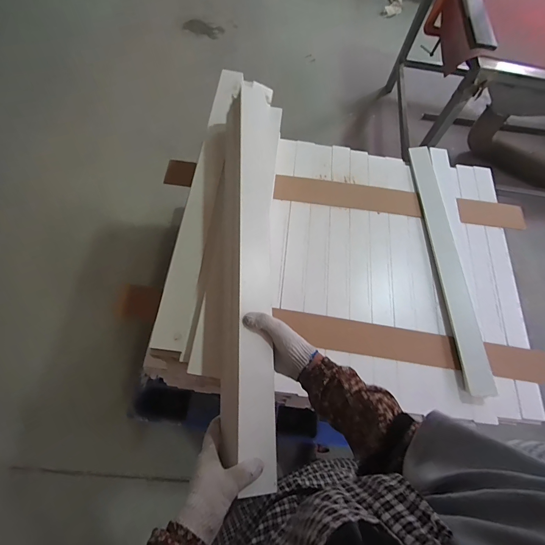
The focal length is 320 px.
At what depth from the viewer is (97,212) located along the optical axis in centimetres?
159.0

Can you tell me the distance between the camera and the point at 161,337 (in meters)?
0.58

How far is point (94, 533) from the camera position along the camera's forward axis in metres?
1.07

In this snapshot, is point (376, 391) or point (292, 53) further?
point (292, 53)

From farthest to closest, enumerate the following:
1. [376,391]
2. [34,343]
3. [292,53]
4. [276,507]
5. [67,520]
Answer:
[292,53], [34,343], [67,520], [276,507], [376,391]

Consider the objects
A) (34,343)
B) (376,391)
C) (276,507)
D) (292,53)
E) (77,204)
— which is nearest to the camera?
(376,391)

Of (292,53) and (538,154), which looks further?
(292,53)

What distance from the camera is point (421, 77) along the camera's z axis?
1.82 metres

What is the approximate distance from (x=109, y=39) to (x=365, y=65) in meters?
1.45

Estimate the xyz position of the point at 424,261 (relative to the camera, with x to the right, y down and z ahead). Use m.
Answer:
(0.419, -0.031, 0.883)

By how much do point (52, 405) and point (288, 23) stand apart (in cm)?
219.2

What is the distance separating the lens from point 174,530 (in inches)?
15.53

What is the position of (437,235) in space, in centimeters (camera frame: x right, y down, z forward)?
(46.6, -10.5, 90.1)

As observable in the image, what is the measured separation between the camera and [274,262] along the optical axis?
84.2 cm

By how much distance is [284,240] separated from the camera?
0.88 m

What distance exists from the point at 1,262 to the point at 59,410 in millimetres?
658

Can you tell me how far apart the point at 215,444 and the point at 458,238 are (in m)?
0.81

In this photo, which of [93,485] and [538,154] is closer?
[93,485]

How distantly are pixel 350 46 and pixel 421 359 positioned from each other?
1.61m

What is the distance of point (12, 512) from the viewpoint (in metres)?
1.11

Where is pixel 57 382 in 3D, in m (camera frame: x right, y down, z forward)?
(-0.844, 0.433, 1.253)

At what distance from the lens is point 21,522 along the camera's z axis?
3.585 ft

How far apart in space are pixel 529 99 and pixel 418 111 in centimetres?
73.2
